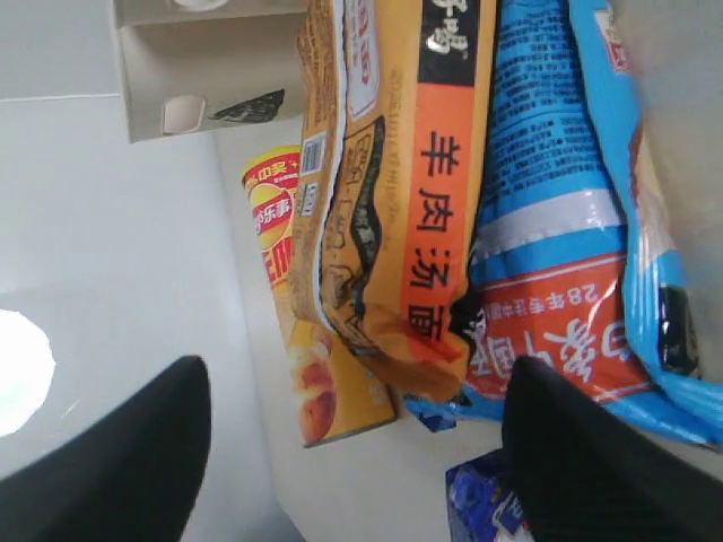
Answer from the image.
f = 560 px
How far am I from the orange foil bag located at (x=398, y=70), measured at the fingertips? approx. 8.6 cm
